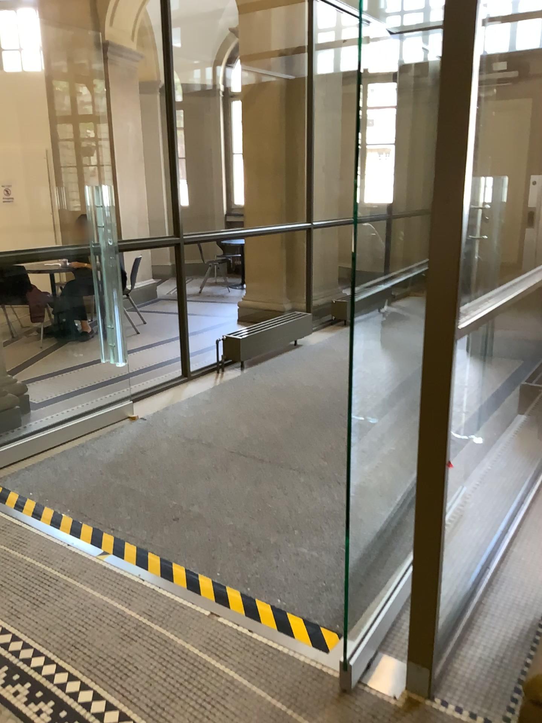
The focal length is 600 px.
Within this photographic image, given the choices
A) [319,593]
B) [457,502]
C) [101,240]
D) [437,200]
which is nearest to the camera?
[437,200]

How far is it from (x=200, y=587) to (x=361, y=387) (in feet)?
8.64

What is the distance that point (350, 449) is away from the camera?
120 inches

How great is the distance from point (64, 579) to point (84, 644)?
0.42m

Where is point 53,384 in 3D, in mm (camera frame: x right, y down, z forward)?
(-1745, 197, 4812)

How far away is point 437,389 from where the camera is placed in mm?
1576

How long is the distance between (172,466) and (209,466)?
21 centimetres

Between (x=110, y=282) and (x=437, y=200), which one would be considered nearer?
(x=437, y=200)

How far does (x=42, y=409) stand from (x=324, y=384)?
6.93 ft

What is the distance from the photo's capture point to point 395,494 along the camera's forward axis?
3.08m

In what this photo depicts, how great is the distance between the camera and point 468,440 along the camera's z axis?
371 centimetres

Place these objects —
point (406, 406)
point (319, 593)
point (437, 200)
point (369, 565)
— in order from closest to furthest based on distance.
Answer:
point (437, 200) → point (319, 593) → point (369, 565) → point (406, 406)

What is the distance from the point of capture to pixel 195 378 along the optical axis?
16.2 feet

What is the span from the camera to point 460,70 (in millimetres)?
1374

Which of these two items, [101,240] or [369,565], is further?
[101,240]

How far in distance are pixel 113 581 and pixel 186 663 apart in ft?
1.85

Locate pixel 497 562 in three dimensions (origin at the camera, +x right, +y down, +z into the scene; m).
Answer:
(0.93, 0.84, 2.49)

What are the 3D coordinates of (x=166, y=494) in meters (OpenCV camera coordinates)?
(-0.54, 0.69, 3.10)

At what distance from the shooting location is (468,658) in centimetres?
200

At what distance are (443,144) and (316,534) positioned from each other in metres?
1.85

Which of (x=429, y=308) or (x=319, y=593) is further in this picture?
(x=319, y=593)

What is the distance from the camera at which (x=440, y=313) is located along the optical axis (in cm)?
153

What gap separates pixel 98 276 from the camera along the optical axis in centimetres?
385
